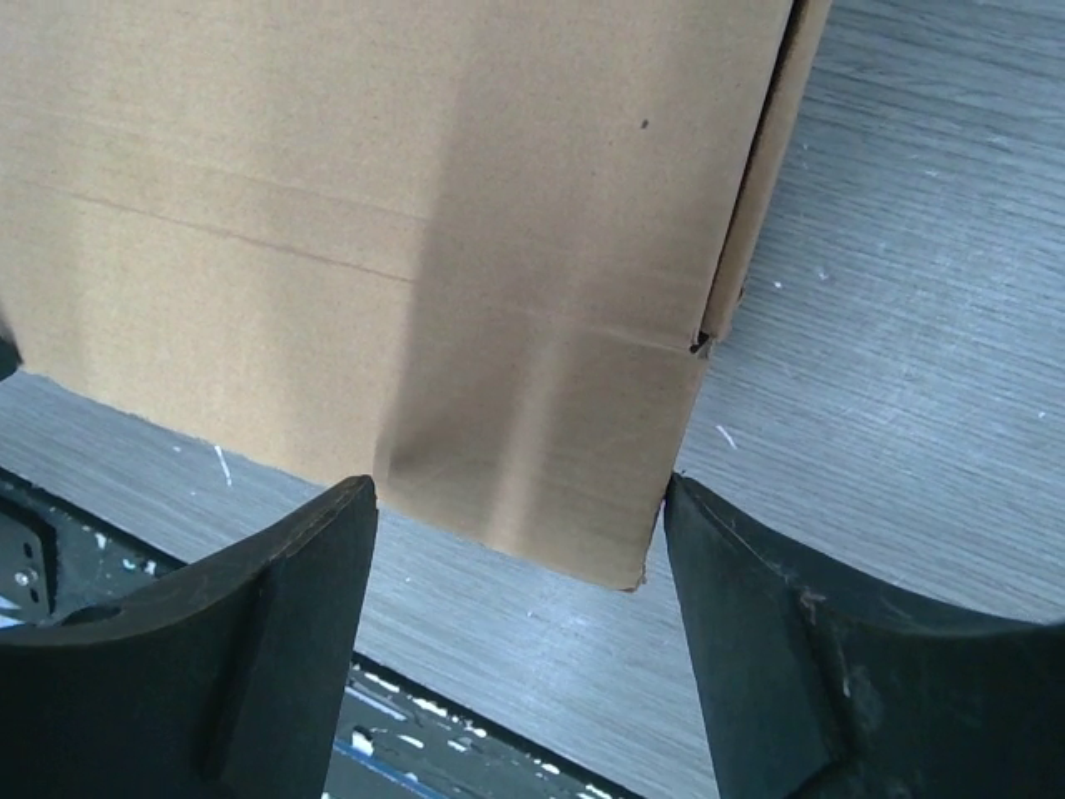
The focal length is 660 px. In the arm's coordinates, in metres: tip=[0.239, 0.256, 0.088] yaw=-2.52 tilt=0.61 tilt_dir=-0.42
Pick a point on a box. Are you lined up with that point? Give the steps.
Box: at (426, 245)
Spot straight below the gripper: (513, 485)
Error right in the image ≈ -0.017 m
Error up in the image ≈ 0.053 m
Image right, in the arm's axes = (cos(yaw), sin(yaw)) = (cos(-2.52), sin(-2.52)) = (-0.813, -0.582)
Image up, in the arm's axes = (-sin(yaw), cos(yaw)) = (0.582, -0.813)
Move = error right × image right + error up × image up = -0.017 × (-0.813, -0.582) + 0.053 × (0.582, -0.813) = (0.045, -0.033) m
Goal = tip + move = (0.239, 0.256) + (0.045, -0.033) = (0.284, 0.223) m
Distance to move = √(0.045² + (-0.033)²) = 0.056 m
Lined up (within 0.02 m)? 0.056 ≥ 0.02, so no
